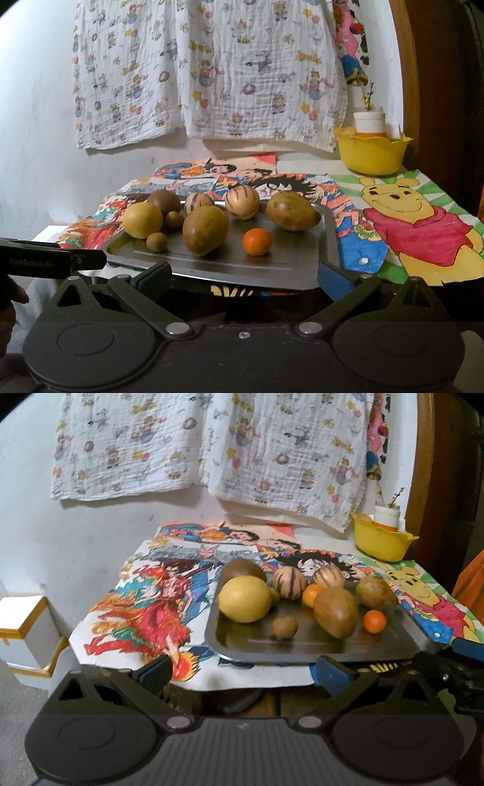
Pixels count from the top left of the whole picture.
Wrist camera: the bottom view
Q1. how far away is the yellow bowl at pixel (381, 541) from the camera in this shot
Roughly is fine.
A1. 51 cm

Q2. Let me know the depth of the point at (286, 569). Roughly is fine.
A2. 32 cm

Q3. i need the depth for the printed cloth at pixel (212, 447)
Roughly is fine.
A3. 46 cm

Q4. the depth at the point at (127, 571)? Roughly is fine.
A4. 34 cm

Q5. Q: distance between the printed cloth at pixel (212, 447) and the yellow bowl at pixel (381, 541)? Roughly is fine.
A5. 51 cm

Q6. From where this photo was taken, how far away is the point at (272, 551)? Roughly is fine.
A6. 51 cm

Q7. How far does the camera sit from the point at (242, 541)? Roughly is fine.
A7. 55 cm

